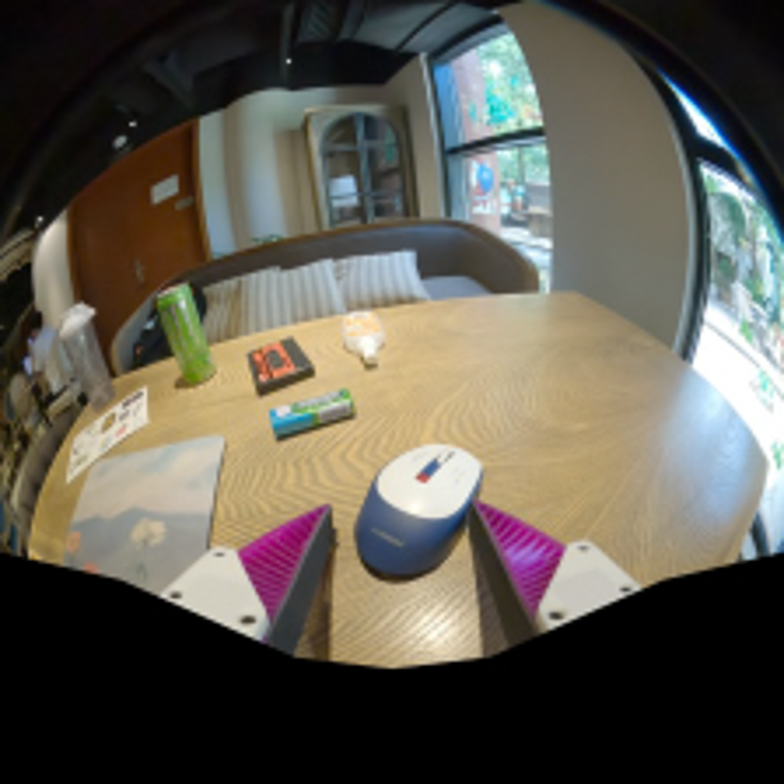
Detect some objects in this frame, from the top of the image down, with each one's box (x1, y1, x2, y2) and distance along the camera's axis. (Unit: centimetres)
- glass door cabinet: [304, 105, 416, 228], 197.3 cm
- brown sofa: [112, 220, 539, 374], 132.7 cm
- striped pillow: [336, 248, 430, 312], 114.0 cm
- striped pillow: [280, 259, 346, 322], 113.3 cm
- striped pillow: [238, 266, 294, 336], 109.2 cm
- striped pillow: [203, 280, 238, 343], 120.7 cm
- green can: [158, 284, 217, 385], 33.3 cm
- black and red box: [248, 340, 315, 396], 38.1 cm
- blue and green packet: [270, 388, 357, 438], 29.1 cm
- blue and white computer mouse: [357, 444, 483, 578], 16.6 cm

